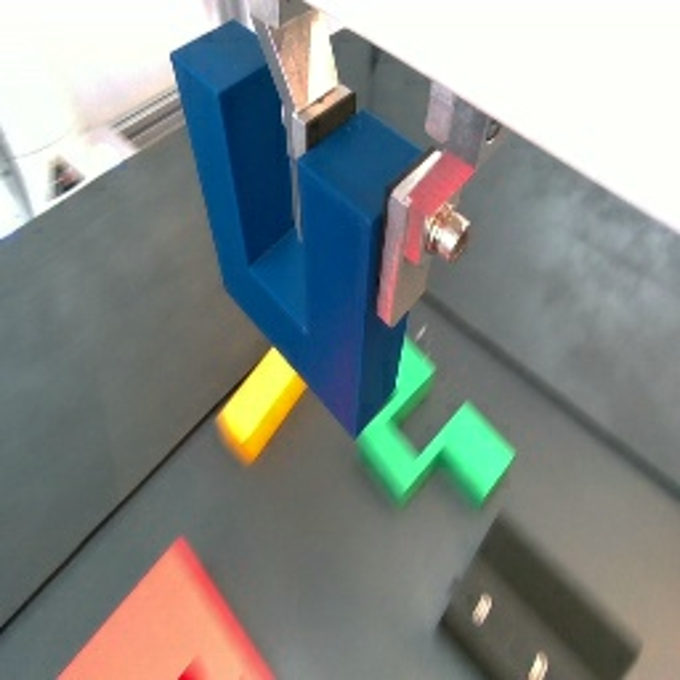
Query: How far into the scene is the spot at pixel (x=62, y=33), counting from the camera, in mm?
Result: 679 millimetres.
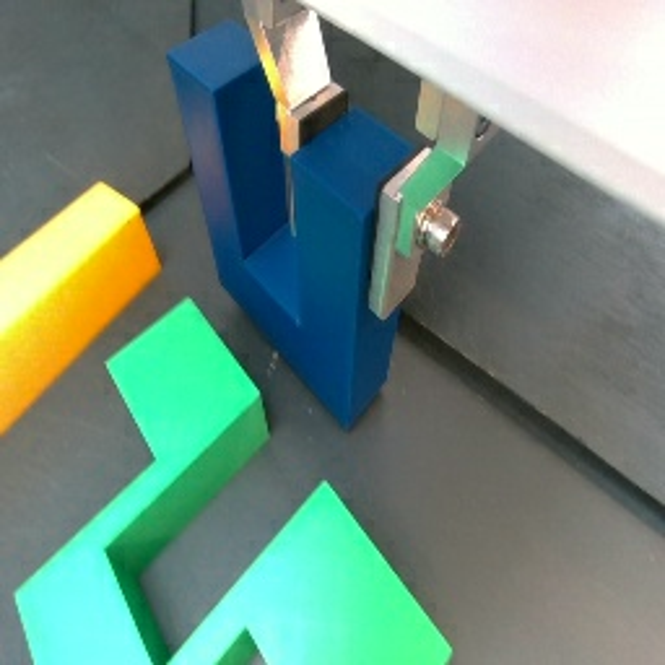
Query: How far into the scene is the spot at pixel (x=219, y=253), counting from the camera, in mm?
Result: 226 millimetres.
